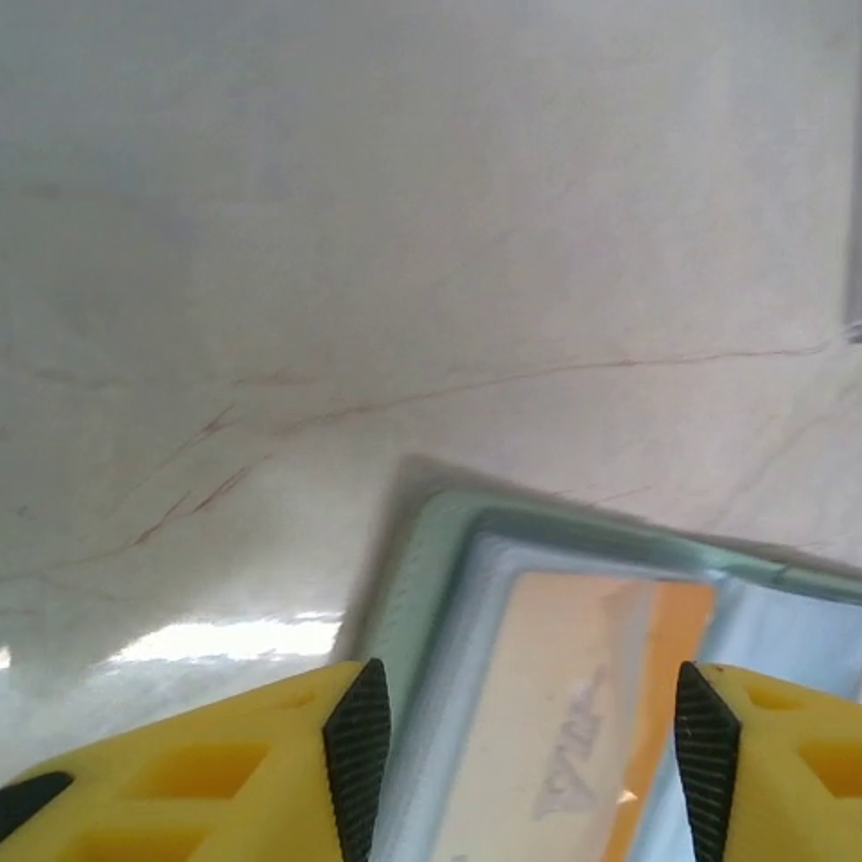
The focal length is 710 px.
is the card holder seen at (x=433, y=539) left of the jaws
(A) No (B) Yes
(B)
distance from camera to the card holder seen at (x=433, y=539)?
(A) 34.2 centimetres (B) 12.5 centimetres (C) 20.7 centimetres (D) 7.5 centimetres
(B)
